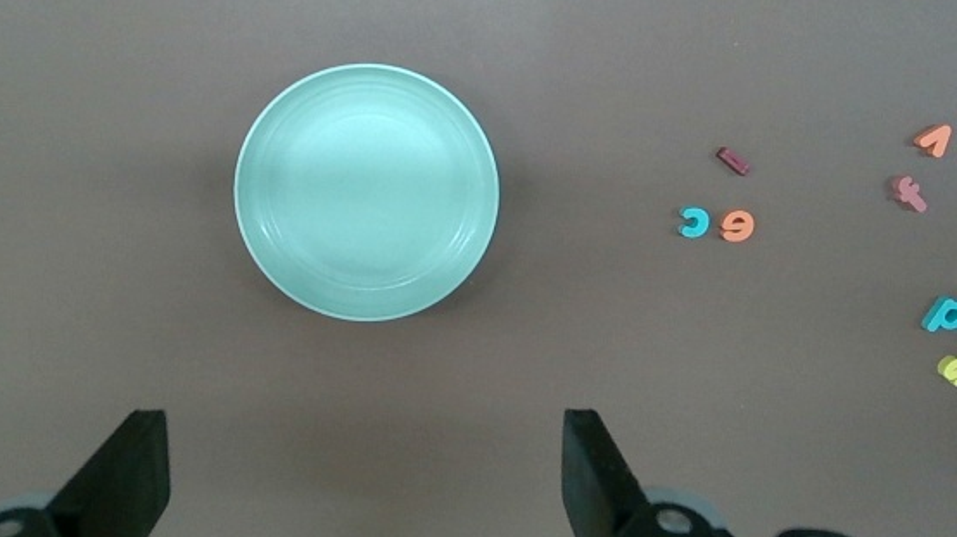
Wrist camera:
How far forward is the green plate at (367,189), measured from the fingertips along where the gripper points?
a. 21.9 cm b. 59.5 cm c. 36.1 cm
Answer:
c
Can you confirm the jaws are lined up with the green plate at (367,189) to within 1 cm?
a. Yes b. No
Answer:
b
